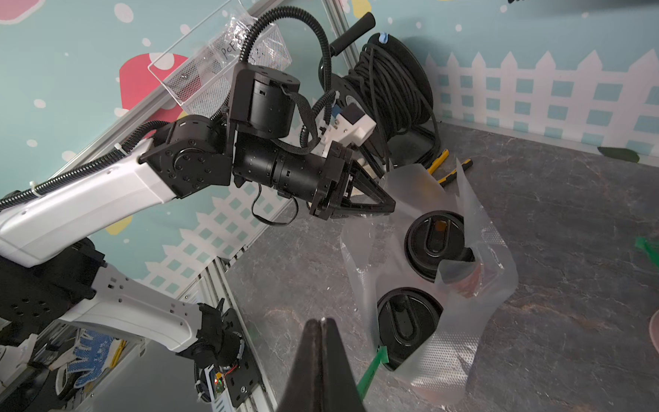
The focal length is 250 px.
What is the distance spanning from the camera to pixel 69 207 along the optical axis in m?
0.256

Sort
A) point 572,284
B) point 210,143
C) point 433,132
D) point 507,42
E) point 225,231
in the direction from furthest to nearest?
point 225,231
point 433,132
point 507,42
point 572,284
point 210,143

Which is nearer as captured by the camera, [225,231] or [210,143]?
[210,143]

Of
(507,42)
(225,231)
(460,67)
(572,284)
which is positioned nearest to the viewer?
(572,284)

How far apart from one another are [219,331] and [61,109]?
521 mm

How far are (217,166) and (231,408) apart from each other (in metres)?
0.489

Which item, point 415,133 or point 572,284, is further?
point 415,133

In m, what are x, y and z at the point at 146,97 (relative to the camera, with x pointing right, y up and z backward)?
(-0.416, 0.230, -0.546)

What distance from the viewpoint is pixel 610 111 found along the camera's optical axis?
444mm

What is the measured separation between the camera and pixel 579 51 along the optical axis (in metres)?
0.417

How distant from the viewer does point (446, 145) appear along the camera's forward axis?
63.4 centimetres

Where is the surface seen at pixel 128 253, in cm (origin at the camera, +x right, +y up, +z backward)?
(-53.6, -11.7, -65.2)

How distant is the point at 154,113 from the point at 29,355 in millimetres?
1094

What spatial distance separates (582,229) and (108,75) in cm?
92.1

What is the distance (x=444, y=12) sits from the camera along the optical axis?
523 mm

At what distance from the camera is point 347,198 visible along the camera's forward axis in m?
0.305

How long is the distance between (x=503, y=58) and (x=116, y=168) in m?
0.673

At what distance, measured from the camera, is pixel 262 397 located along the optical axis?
0.493m

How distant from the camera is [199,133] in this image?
25.3 centimetres

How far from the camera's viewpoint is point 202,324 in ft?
1.526

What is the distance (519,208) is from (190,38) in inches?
29.92

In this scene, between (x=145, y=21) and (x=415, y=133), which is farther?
(x=415, y=133)

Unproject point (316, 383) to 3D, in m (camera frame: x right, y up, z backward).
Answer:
(-0.004, -0.044, -0.068)
